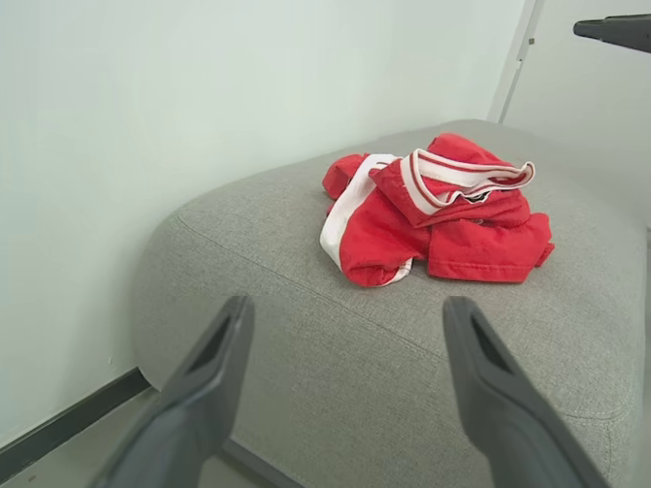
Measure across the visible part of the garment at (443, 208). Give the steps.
Real size ≈ 21.0 cm
Edge pixels: (329, 213), (528, 206)
Size in the image = sqrt((528 - 329)^2 + (213 - 206)^2) = 199 px
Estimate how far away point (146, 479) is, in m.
0.068
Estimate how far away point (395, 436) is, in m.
0.413
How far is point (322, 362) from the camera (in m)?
0.427
